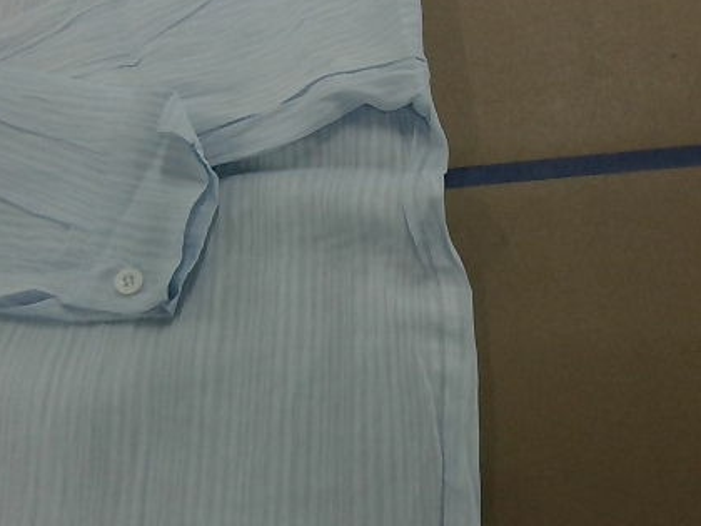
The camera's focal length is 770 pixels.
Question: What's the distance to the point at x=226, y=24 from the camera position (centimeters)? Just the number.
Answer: 39.2

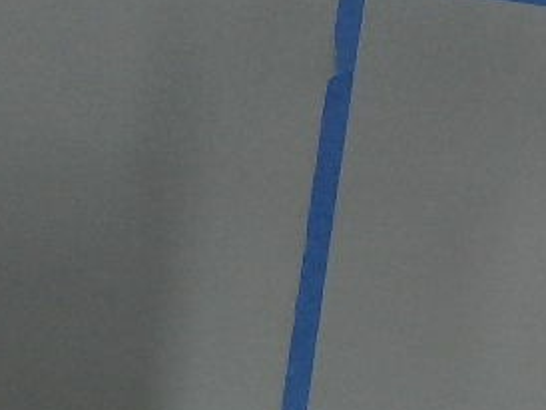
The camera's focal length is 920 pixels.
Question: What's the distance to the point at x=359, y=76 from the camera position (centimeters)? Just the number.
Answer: 35.3

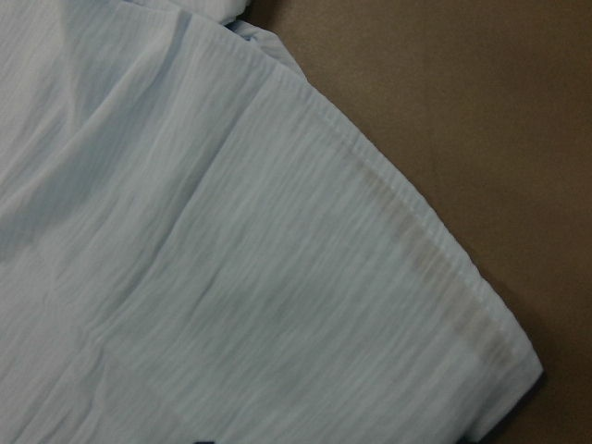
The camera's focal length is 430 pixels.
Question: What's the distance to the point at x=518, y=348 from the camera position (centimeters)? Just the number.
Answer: 13.9

